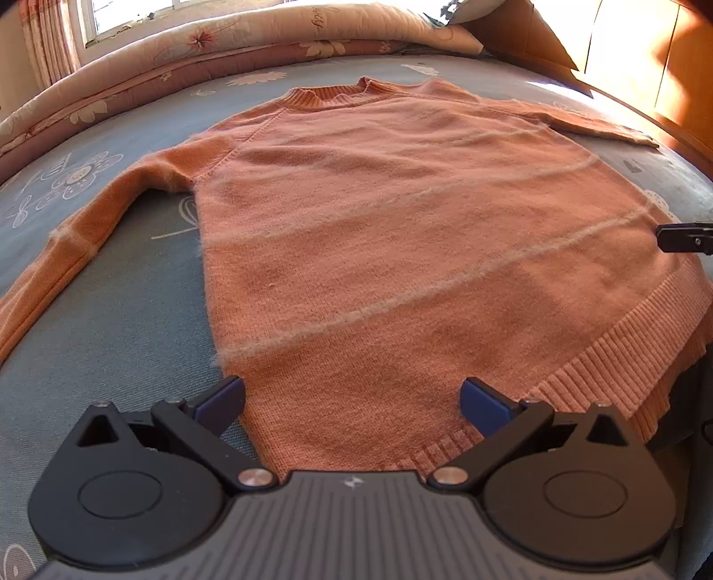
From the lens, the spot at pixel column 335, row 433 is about 14.1 centimeters away.
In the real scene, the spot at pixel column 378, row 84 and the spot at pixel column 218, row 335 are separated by 48.5 centimeters, point to point.
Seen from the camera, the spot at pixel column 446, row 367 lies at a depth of 16.0 centimeters.
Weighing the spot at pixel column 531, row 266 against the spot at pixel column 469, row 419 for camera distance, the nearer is the spot at pixel column 469, row 419.
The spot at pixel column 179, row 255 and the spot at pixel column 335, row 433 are 17.5 centimeters apart.
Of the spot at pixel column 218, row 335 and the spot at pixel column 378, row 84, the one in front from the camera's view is the spot at pixel column 218, row 335.
